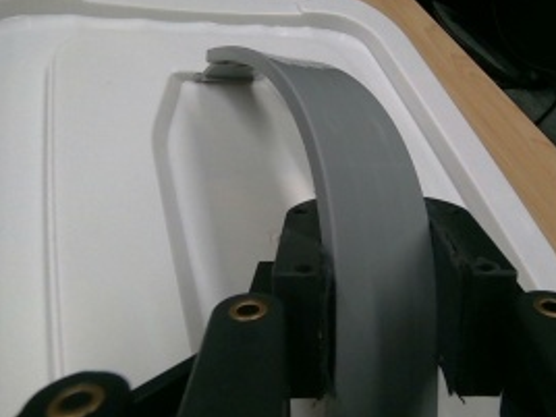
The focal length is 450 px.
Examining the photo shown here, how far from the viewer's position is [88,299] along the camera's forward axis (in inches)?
7.16

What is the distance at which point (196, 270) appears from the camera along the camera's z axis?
0.20m

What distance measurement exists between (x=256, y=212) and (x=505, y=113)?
291 millimetres

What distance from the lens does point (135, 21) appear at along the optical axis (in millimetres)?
275

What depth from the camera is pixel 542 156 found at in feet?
1.17

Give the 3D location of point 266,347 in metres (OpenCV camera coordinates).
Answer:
(-0.001, 0.019, 0.062)

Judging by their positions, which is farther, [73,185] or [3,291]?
[73,185]

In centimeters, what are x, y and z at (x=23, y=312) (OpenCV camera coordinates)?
(-9.0, 3.7, 17.5)

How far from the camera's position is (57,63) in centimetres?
24.9

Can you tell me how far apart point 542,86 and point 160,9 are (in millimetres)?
1628

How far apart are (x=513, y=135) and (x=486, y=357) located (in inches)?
13.84

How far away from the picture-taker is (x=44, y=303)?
17.8 cm

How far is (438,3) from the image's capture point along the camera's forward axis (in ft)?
4.84

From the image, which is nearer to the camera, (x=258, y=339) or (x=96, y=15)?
(x=258, y=339)

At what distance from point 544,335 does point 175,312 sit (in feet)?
0.49

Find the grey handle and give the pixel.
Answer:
(355, 162)

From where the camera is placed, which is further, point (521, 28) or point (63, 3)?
point (521, 28)

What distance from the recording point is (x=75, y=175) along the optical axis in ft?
0.70
